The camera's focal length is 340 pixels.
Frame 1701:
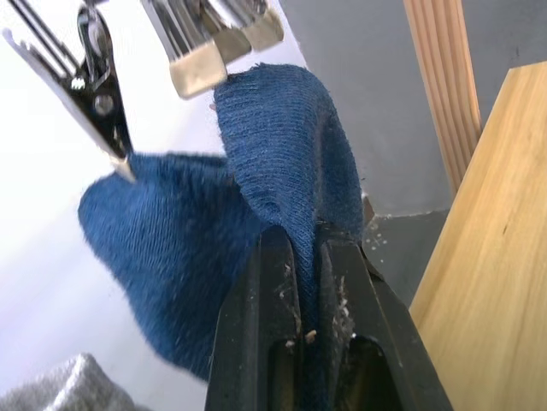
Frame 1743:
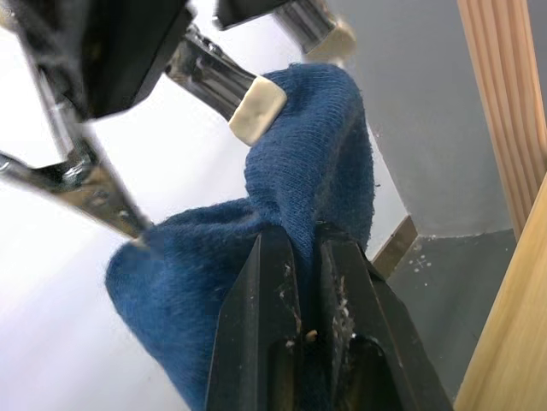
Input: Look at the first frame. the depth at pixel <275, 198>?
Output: 3.5 inches
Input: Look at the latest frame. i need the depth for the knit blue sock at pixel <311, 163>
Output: 3.5 inches
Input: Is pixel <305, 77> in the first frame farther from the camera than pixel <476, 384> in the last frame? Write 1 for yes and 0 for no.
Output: 0
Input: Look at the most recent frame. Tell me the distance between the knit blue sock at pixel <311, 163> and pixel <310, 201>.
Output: 0.4 inches
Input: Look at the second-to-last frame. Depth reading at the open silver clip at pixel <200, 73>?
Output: 3.9 inches
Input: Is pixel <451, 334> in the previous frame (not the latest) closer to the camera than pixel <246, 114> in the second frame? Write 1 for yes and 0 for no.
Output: 0
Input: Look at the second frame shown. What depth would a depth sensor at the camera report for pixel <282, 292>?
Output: 2.6 inches
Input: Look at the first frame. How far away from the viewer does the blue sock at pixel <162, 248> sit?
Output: 3.7 inches
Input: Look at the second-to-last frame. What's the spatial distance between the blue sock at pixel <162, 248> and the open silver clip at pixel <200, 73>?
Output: 2.0 inches
